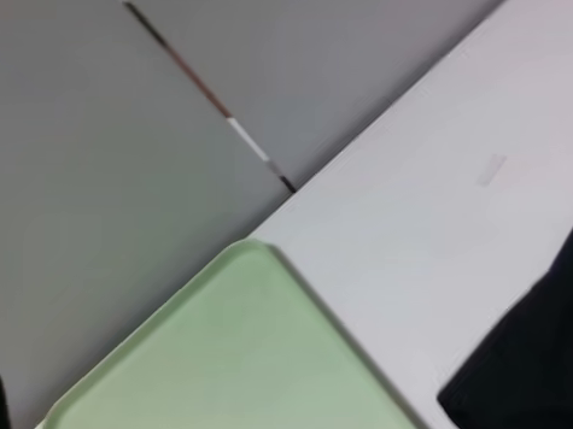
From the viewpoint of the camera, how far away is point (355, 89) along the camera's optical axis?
0.635 metres

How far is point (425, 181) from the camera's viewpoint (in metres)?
0.560

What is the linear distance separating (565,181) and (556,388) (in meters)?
0.163

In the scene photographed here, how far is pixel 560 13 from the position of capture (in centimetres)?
58.8

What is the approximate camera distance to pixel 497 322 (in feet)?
1.410

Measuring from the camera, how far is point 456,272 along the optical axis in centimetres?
49.5

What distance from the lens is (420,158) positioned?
576mm

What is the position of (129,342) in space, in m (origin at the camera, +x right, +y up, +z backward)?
(-0.130, -0.107, -0.606)

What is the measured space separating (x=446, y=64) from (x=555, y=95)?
0.109 metres

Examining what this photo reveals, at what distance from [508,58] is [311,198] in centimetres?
19.1

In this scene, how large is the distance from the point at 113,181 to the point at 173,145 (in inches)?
2.11

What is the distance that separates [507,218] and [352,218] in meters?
0.124

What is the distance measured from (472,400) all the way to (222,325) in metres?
0.227

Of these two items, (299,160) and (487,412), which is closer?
(487,412)

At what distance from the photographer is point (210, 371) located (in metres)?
0.553

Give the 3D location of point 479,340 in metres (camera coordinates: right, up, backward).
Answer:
(0.120, -0.078, -0.459)

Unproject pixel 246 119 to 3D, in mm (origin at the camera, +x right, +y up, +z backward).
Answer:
(-32, 77, -599)

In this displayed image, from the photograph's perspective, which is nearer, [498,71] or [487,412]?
[487,412]

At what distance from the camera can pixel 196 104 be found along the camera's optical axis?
564 mm

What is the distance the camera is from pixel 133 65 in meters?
0.513
